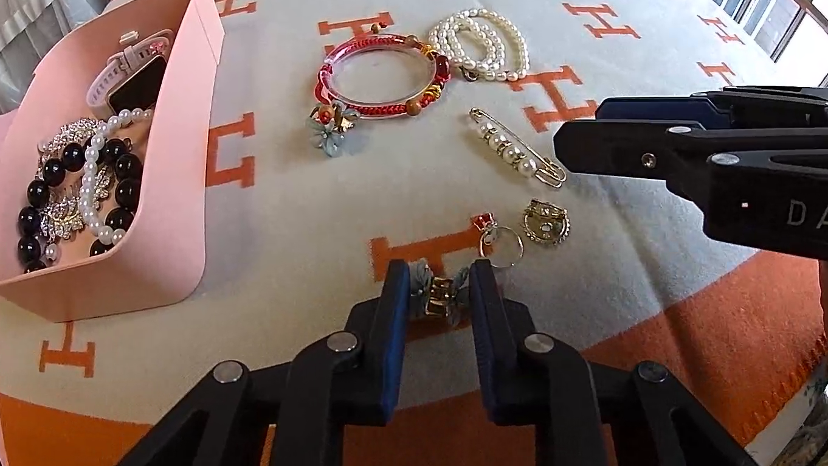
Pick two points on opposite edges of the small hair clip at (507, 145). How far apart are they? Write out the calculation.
Real size ~ 5.1 cm
Opposite edges: (471, 118), (561, 185)
Size in the image = sqrt((561 - 471)**2 + (185 - 118)**2) = 112 px
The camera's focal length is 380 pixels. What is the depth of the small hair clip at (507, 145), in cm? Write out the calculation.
Depth = focal length * real size / size in the image = 380 * 5.1 / 112 = 17.3 cm
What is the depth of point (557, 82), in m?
0.193
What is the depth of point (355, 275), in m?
0.129
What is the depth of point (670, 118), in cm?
12.4
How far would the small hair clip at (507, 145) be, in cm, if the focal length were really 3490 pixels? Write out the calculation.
Depth = focal length * real size / size in the image = 3490 * 5.1 / 112 = 158.9 cm
